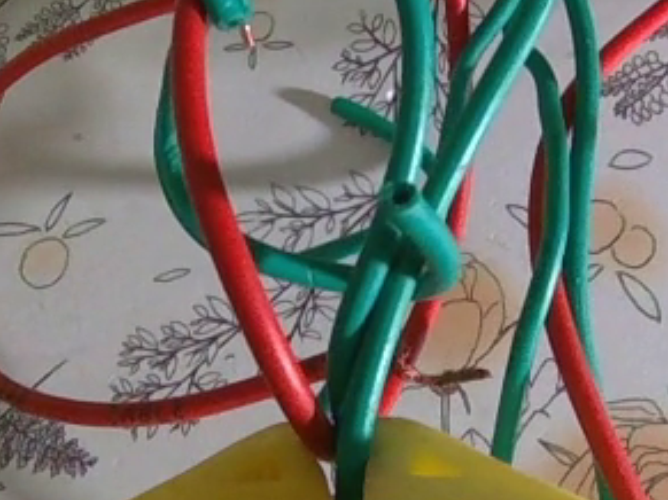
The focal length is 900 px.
> What is the depth value of pixel 14,388? Report lengths in m.
0.141 metres.
> How far are pixel 423,253 and pixel 648,494 from each other? Report lengths in m.
0.070 metres.
> How far into the scene is pixel 40,30, counting from the camera? Report lengths in m.
0.153 metres.
> what is distance of pixel 423,253 to the camera
Report lengths in m.
0.081 metres.
